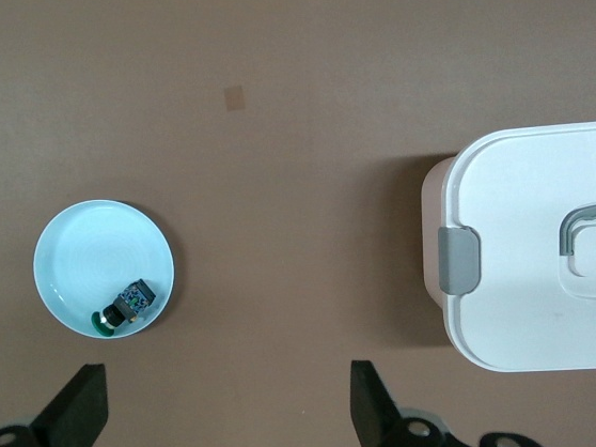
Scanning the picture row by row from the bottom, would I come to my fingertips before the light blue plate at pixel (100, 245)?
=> yes
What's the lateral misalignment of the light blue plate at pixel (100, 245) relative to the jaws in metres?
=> 0.199 to the left
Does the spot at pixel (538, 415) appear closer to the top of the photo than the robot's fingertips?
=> no
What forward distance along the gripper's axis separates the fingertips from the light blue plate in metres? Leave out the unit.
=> 0.385
